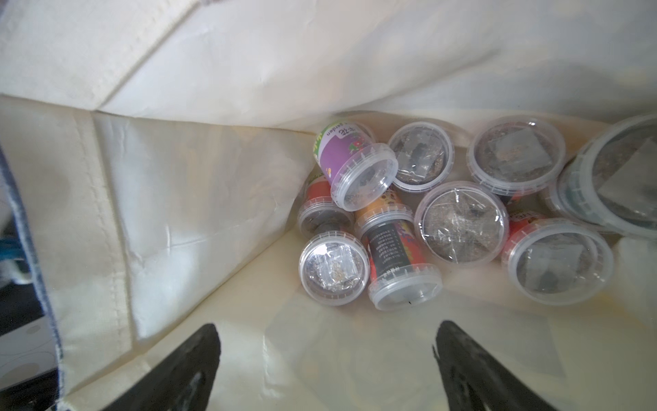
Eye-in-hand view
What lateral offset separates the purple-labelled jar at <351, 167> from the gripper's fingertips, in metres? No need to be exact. right: 0.02 metres
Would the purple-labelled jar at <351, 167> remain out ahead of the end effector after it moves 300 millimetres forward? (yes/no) no
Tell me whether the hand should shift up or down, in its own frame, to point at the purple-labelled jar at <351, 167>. up
